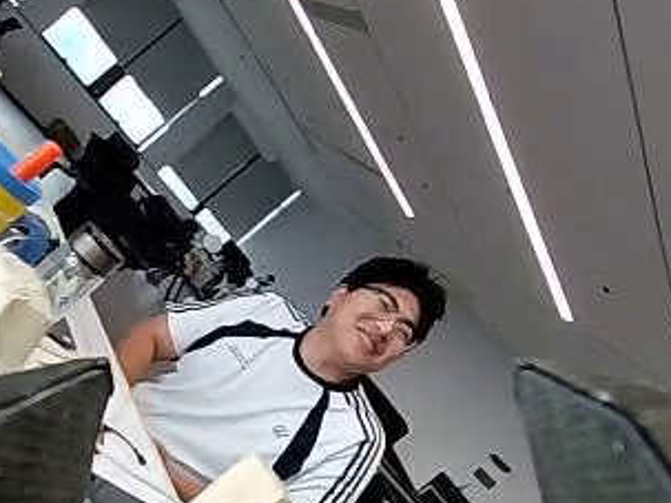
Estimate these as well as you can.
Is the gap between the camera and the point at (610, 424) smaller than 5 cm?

No.

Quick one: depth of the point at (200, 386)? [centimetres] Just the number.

111.9

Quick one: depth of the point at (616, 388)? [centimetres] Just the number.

7.5

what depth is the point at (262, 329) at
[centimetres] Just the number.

118.0

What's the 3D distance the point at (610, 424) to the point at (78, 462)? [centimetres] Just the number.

6.6

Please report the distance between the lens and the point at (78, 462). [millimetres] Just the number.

85

